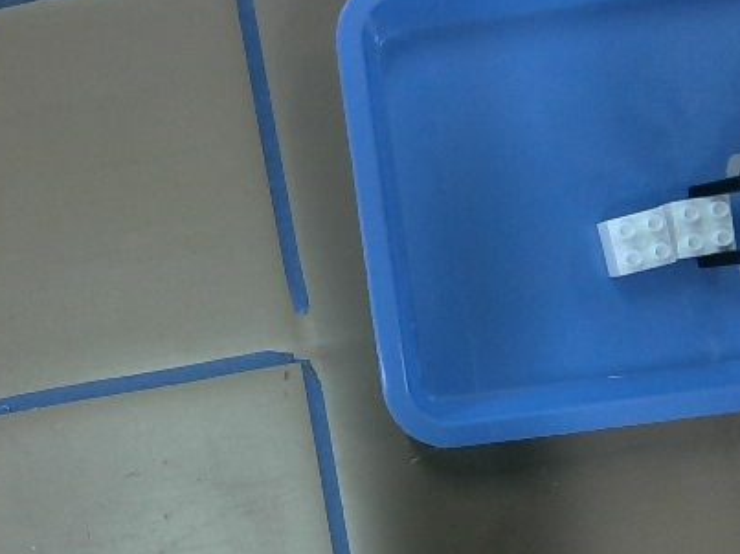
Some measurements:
In the actual world, point (386, 206) is how far from the tray seen at (373, 261) (cm)? Answer: 3 centimetres.
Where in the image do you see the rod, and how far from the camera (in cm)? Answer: Not visible.
